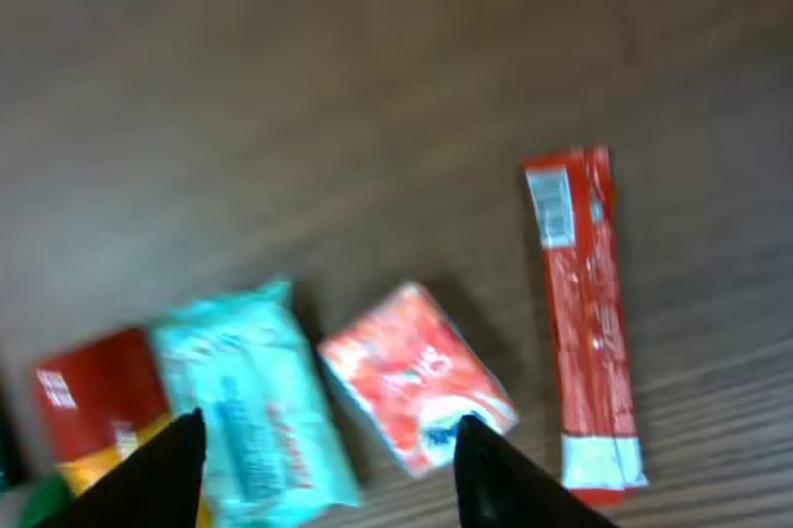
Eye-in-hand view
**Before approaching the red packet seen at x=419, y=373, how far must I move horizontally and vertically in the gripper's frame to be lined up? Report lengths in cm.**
It's 3.8cm to the right and 5.7cm down.

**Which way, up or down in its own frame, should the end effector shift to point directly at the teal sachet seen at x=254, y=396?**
Shift down.

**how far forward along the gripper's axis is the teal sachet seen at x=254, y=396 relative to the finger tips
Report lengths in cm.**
It's 10.6cm.

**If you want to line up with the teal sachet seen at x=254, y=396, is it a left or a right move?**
Pretty sure it's left.

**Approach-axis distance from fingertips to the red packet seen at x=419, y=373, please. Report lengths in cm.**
The red packet seen at x=419, y=373 is 9.4cm ahead.

